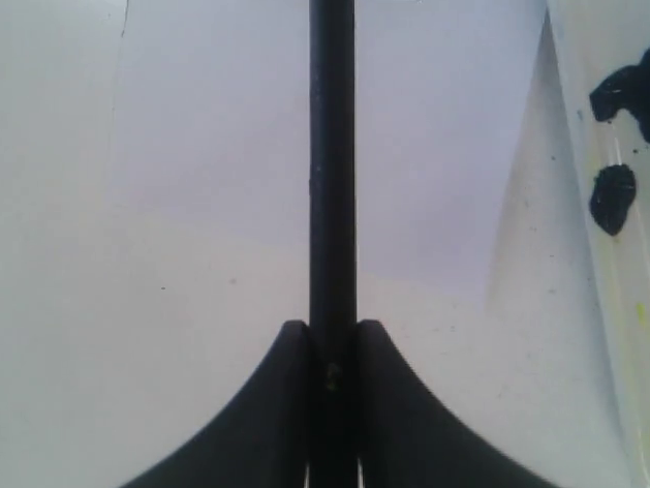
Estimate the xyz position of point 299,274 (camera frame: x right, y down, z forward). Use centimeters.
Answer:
(-1.2, 1.4, 23.7)

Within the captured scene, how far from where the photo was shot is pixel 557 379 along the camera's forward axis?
0.639 ft

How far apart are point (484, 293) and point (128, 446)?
0.218 meters

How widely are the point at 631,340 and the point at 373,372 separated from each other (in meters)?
0.137

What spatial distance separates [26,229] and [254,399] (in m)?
0.303

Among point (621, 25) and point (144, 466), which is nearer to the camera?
point (621, 25)

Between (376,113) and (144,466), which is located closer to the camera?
(376,113)

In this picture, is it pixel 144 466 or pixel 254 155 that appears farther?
pixel 144 466

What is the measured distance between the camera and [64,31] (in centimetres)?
30.6

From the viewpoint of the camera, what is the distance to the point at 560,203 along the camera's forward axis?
19.1 cm

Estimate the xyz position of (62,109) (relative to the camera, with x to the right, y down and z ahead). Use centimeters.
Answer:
(-16.0, -8.2, 30.9)

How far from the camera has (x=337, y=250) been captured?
0.104 m

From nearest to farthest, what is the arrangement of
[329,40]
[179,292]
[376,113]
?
[329,40] → [376,113] → [179,292]

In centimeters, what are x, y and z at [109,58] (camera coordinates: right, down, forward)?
(-12.4, -10.6, 28.9)

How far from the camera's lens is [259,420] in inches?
3.04

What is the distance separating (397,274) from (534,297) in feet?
0.176

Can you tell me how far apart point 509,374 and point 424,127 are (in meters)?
0.103

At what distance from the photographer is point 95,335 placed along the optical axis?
0.301 meters

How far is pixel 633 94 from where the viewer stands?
0.587ft

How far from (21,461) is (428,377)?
28.5 cm

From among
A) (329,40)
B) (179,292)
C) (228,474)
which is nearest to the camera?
(228,474)

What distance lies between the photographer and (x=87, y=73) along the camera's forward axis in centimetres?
29.8

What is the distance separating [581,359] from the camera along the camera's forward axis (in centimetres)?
19.1
